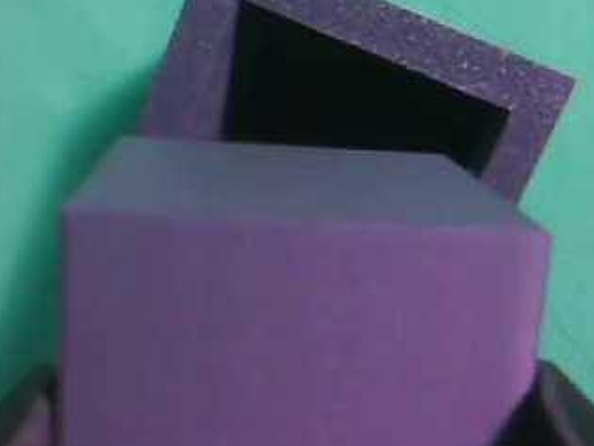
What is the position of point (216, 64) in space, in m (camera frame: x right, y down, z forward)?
(-0.017, -0.033, 0.191)

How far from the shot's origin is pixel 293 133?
262 millimetres

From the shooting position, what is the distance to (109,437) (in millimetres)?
105

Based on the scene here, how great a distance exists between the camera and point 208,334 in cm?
10.4

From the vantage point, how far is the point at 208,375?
4.12 inches

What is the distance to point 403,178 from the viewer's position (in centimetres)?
13.5

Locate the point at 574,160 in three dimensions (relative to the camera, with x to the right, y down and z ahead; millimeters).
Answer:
(78, -18, 260)

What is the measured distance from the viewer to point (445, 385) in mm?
107

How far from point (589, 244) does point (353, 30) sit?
0.379ft

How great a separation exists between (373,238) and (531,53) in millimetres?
172

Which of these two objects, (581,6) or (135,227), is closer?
(135,227)

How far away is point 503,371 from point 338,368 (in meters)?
0.02

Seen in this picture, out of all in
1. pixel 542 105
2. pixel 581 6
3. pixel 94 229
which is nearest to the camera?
pixel 94 229

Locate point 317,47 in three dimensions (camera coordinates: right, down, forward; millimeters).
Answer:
(5, -40, 206)

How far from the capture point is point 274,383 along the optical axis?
0.10 m

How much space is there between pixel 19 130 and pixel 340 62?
0.387ft

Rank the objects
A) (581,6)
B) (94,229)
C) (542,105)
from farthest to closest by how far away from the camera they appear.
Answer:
(581,6), (542,105), (94,229)

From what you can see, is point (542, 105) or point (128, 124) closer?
point (542, 105)

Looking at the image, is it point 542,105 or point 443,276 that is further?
point 542,105

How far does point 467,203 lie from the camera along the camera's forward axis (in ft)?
0.39

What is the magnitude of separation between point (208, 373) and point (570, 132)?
0.599 feet

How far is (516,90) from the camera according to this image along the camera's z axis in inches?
7.18
